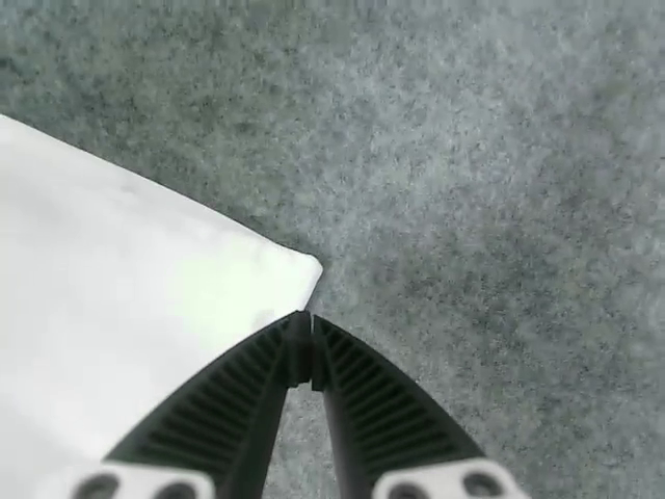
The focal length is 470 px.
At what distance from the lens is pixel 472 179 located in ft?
0.553

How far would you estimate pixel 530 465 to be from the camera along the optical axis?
181 mm

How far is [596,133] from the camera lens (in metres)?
0.171

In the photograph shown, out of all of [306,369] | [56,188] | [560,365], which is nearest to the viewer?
[306,369]

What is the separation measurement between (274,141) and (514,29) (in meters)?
0.093

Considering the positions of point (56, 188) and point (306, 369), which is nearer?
point (306, 369)

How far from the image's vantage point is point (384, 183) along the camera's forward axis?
0.545ft

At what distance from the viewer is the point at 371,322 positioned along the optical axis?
0.171 metres

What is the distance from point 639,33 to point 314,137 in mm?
124

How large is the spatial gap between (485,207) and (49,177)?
150 millimetres

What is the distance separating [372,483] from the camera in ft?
0.241

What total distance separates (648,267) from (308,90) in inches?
5.60

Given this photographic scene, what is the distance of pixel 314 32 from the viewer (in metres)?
0.160

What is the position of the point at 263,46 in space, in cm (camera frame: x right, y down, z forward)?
(-2.7, -6.9, 15.9)

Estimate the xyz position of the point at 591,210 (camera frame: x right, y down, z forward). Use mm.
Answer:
(92, -15, 173)

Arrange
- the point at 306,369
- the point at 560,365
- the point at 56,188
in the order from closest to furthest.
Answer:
the point at 306,369 < the point at 56,188 < the point at 560,365

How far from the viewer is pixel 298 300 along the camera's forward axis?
167mm

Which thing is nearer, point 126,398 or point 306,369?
point 306,369

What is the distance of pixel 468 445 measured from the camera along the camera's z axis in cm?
8.2

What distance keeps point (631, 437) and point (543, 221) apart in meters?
0.093

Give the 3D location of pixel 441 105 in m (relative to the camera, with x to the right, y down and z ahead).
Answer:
(0.035, -0.051, 0.165)

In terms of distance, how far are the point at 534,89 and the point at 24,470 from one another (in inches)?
8.90

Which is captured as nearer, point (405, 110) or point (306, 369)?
point (306, 369)
